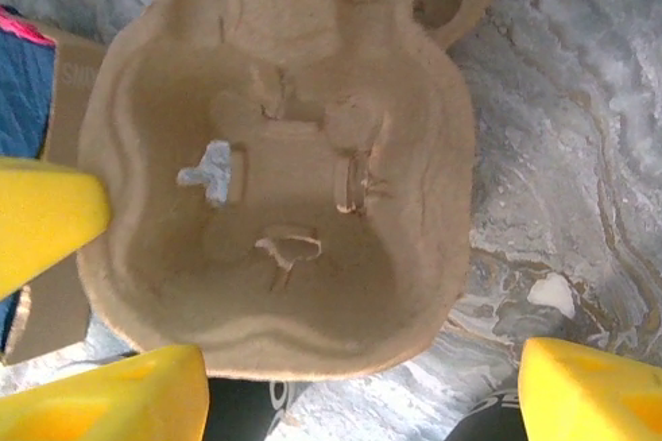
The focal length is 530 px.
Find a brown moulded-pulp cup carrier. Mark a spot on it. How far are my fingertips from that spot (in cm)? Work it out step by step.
Where the fingertips would meet: at (363, 367), depth: about 9.3 cm
Brown moulded-pulp cup carrier: at (277, 136), depth: about 16.2 cm
Ahead = object depth - fingertip depth = 16.2 - 9.3 = 6.9 cm
Right of the fingertips: about -2.6 cm
Down from the fingertips: about -4.5 cm
Straight-line distance = sqrt(ahead^2 + right^2 + down^2) = sqrt(6.9^2 + (-2.6)^2 + (-4.5)^2) = 8.6 cm
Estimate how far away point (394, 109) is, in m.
0.149
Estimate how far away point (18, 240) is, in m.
0.120
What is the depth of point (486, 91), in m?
0.256
